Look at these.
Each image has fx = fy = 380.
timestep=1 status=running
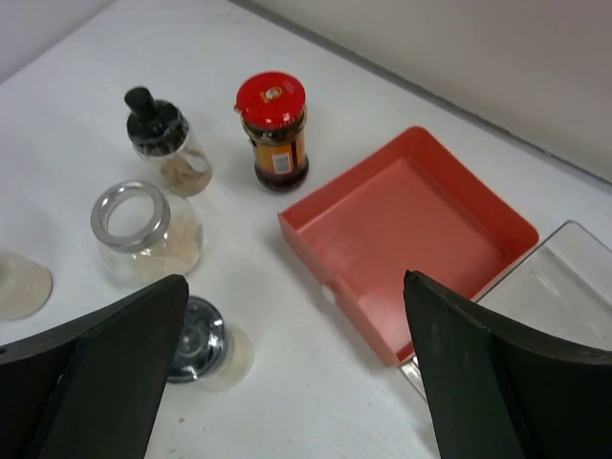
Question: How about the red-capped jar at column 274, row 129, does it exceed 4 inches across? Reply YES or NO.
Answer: NO.

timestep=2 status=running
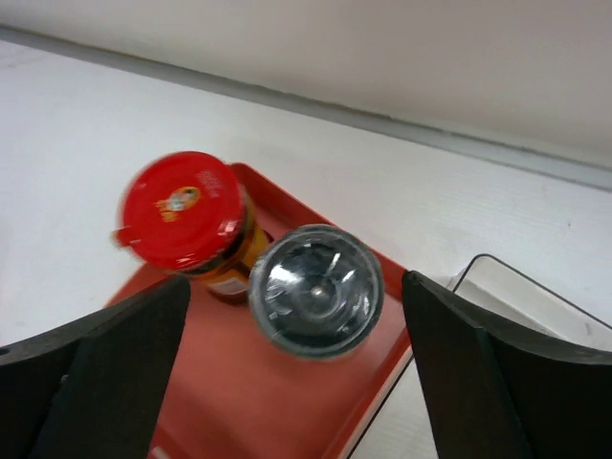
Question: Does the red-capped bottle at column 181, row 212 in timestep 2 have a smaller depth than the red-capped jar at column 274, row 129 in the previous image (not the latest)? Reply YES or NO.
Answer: YES.

